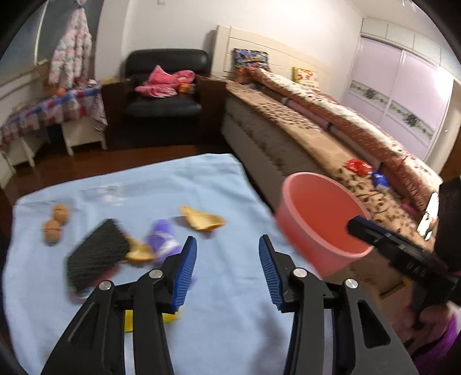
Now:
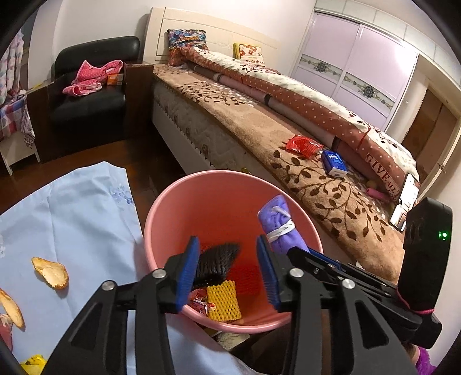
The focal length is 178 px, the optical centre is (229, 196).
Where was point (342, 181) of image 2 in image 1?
[384, 195]
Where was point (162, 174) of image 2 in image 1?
hidden
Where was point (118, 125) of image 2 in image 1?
[191, 130]
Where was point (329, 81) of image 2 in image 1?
[377, 108]
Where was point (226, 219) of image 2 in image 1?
[309, 209]
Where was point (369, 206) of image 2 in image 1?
[403, 216]
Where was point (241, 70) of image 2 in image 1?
[307, 97]
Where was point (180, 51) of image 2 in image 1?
[247, 71]
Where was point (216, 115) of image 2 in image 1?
[293, 136]
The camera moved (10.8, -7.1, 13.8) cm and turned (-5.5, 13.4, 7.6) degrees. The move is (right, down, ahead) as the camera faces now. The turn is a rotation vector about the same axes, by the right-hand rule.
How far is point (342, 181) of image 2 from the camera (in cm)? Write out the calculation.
In image 1: (384, 195)
Lens distortion: too large to triangulate
Estimated depth ≈ 38.7 cm
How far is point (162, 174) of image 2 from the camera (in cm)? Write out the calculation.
In image 1: hidden, so can't triangulate
Estimated depth ≈ 97.1 cm
